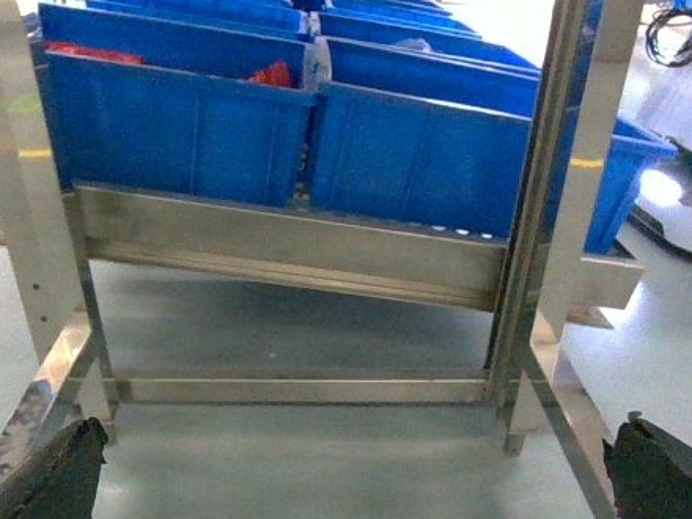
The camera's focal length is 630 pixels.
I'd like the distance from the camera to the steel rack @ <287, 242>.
85.1 centimetres
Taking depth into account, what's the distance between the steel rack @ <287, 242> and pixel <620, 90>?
42.6 centimetres
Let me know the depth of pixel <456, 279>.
90.1 centimetres
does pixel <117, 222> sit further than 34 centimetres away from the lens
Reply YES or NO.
YES
